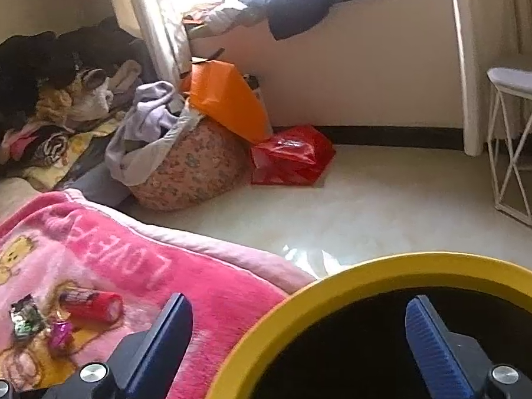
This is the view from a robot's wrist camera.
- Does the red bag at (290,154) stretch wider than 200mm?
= Yes.
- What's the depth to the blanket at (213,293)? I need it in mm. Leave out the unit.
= 331
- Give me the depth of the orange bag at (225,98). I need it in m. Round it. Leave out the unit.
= 1.47
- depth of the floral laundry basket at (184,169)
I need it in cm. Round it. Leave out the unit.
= 147
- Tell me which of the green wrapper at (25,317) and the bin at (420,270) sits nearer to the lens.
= bin
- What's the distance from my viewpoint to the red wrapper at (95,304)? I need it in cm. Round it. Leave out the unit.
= 34
